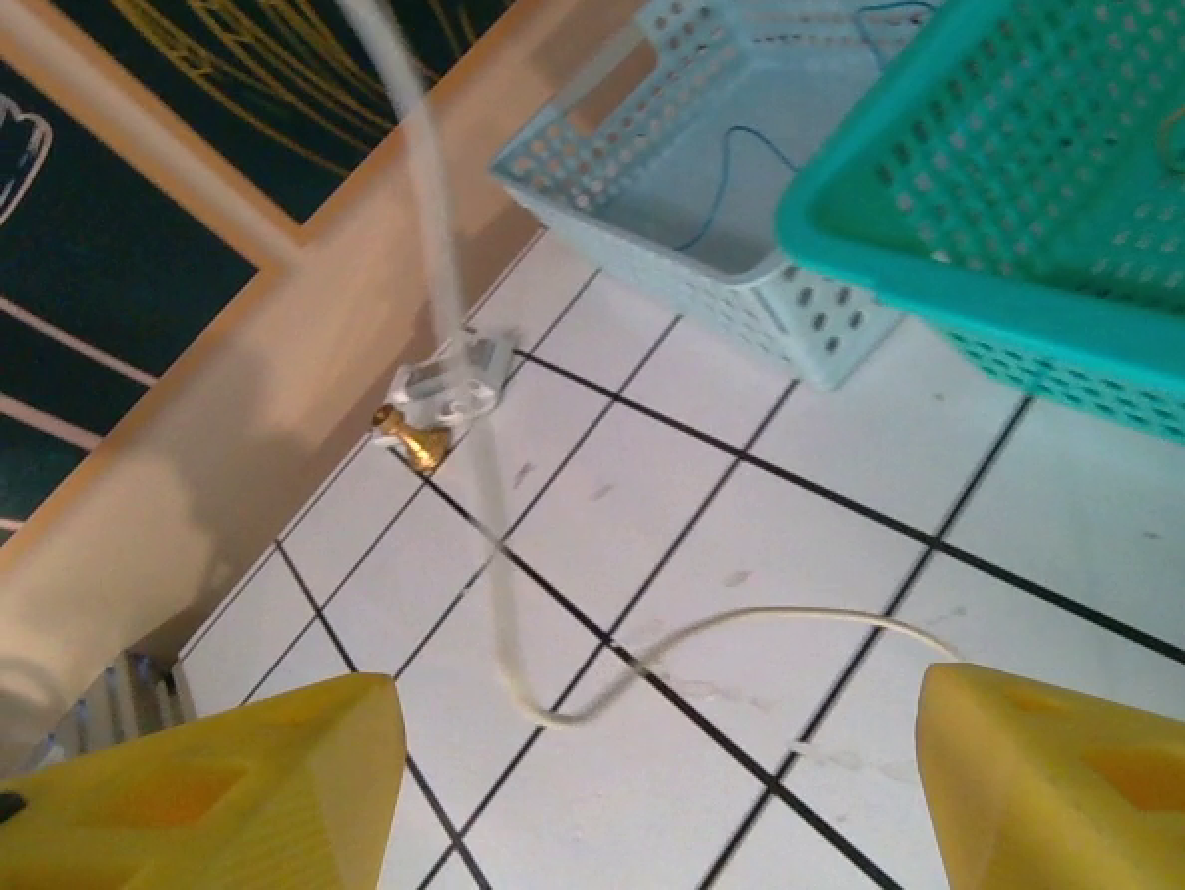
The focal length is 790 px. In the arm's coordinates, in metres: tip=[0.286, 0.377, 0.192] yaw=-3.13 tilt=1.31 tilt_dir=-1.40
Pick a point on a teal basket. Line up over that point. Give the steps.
Teal basket: at (994, 190)
Spot straight below the gripper: below the image
Gap right in the image ≈ 0.084 m
Gap up in the image ≈ 0.225 m
Image right, in the arm's axes = (cos(yaw), sin(yaw)) = (cos(-3.13), sin(-3.13)) = (-1.000, -0.012)
Image up, in the arm's axes = (-sin(yaw), cos(yaw)) = (0.012, -1.000)
Move = gap right · image right + gap up · image up = 0.084 · (-1.000, -0.012) + 0.225 · (0.012, -1.000) = (-0.081, -0.226) m
Goal = tip + move = (0.286, 0.377) + (-0.081, -0.226) = (0.205, 0.151) m
Length of the move = √((-0.081)² + (-0.226)²) = 0.240 m
Lined up before moving (within 0.02 m)? 0.240 ≥ 0.02, so no
